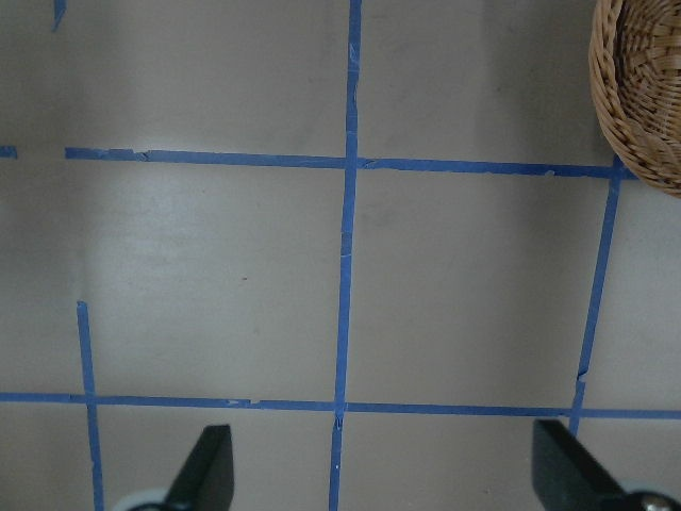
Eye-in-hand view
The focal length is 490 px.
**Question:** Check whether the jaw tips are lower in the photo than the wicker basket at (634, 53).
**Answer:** Yes

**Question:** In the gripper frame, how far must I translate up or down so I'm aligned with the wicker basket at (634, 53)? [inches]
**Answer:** 7.6 in up

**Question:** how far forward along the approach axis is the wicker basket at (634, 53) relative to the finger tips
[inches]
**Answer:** 10.4 in

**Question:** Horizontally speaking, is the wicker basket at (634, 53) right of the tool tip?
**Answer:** Yes

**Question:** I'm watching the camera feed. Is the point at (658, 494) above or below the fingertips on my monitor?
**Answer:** Below

